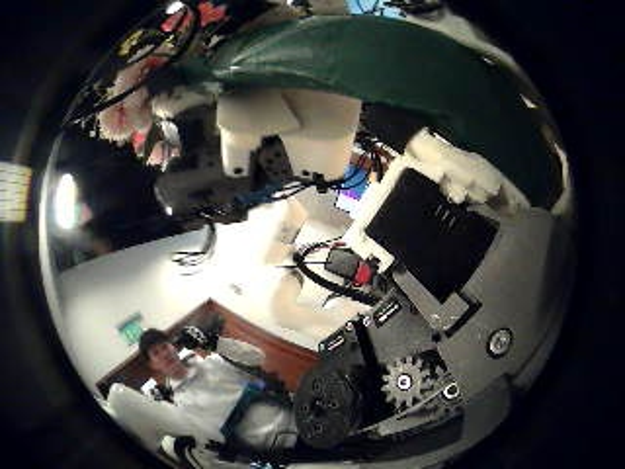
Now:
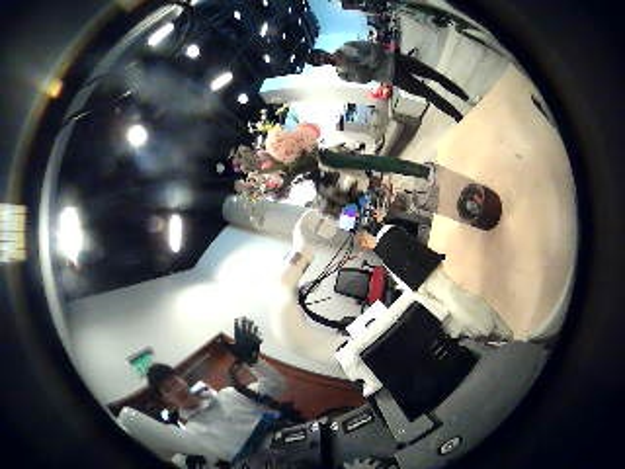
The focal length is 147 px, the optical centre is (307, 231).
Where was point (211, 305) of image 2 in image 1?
[201, 271]
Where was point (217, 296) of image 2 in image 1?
[208, 262]
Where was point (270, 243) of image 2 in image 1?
[265, 213]
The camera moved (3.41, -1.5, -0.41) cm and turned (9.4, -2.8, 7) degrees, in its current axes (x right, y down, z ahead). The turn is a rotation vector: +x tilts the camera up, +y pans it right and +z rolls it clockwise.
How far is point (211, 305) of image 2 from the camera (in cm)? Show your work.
In image 1: (201, 271)
Lens distortion: too large to triangulate
Estimated depth ≈ 155.2 cm
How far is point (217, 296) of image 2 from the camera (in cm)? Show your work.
In image 1: (208, 262)
Lens distortion: too large to triangulate
Estimated depth ≈ 171.2 cm
